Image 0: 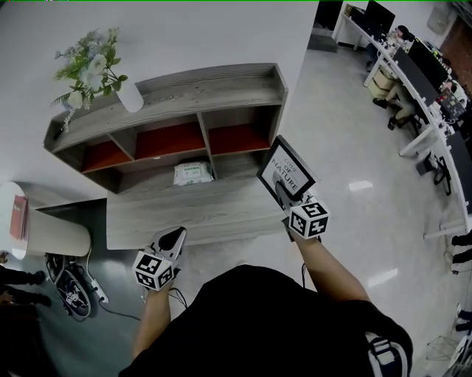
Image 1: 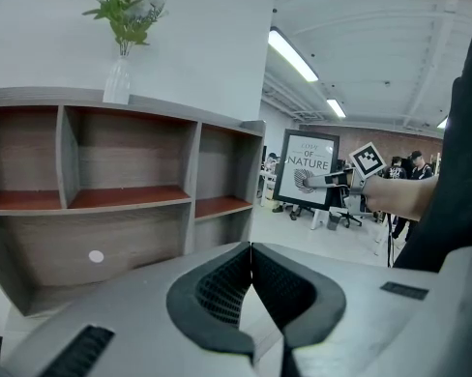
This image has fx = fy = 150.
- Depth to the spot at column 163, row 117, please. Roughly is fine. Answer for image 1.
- Approx. 0.32 meters.
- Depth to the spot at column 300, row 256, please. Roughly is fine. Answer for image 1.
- Approx. 0.08 meters.
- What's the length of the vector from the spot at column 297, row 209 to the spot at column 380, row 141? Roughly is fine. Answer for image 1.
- Approx. 3.69 meters.
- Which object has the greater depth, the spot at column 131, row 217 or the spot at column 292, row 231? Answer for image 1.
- The spot at column 292, row 231.
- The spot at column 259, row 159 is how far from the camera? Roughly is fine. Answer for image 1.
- Approx. 0.53 meters.
